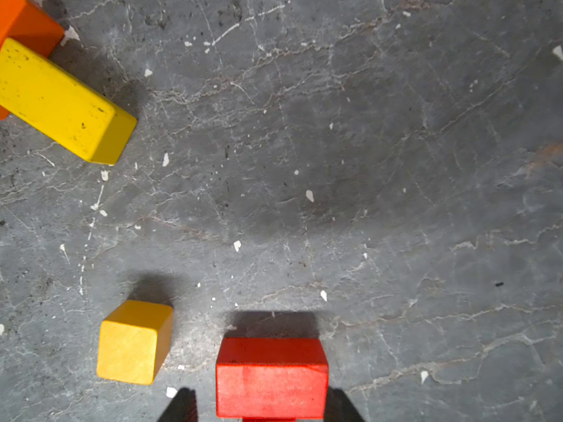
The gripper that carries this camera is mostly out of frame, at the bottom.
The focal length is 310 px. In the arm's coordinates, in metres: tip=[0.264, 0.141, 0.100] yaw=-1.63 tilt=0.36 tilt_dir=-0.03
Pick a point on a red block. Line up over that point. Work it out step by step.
Red block: at (272, 373)
Spot straight below the gripper: (271, 299)
Gap right in the picture ≈ 0.001 m
Gap up in the picture ≈ -0.028 m
Picture right, in the arm's axes = (cos(yaw), sin(yaw)) = (cos(-1.63), sin(-1.63)) = (-0.059, -0.998)
Picture up, in the arm's axes = (-sin(yaw), cos(yaw)) = (0.998, -0.059)
Move = gap right * picture right + gap up * picture up = 0.001 * (-0.059, -0.998) + (-0.028) * (0.998, -0.059) = (-0.028, 0.001) m
Target = tip + move = (0.264, 0.141) + (-0.028, 0.001) = (0.236, 0.142) m
Distance to move = sqrt((-0.028)^2 + 0.001^2) = 0.028 m
Lined up to begin with (within 0.02 m)? 0.028 >= 0.02, so no
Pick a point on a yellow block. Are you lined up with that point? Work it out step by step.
Yellow block: at (30, 86)
Spot straight below the gripper: (271, 299)
Gap right in the picture ≈ -0.113 m
Gap up in the picture ≈ 0.105 m
Picture right, in the arm's axes = (cos(yaw), sin(yaw)) = (cos(-1.63), sin(-1.63)) = (-0.059, -0.998)
Picture up, in the arm's axes = (-sin(yaw), cos(yaw)) = (0.998, -0.059)
Move = gap right * picture right + gap up * picture up = -0.113 * (-0.059, -0.998) + 0.105 * (0.998, -0.059) = (0.111, 0.107) m
Target = tip + move = (0.264, 0.141) + (0.111, 0.107) = (0.375, 0.248) m
Distance to move = sqrt(0.111^2 + 0.107^2) = 0.154 m
Lined up (within 0.02 m)? 0.154 >= 0.02, so no
